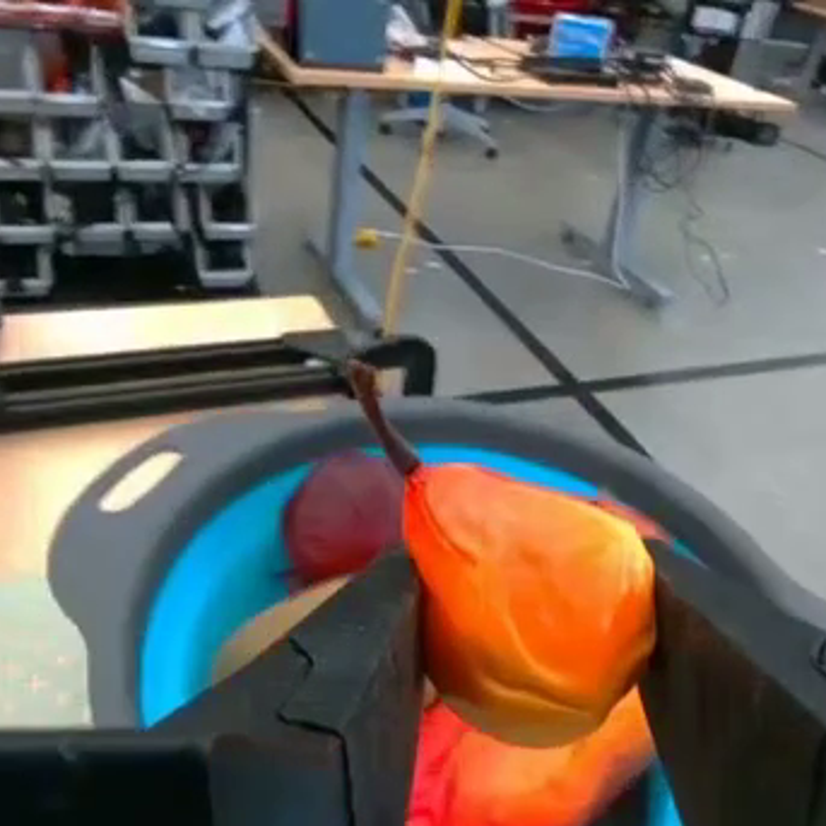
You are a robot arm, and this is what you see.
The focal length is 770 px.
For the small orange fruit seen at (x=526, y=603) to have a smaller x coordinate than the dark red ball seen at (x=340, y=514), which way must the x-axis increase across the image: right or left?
left
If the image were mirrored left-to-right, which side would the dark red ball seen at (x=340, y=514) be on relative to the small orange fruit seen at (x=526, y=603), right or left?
right
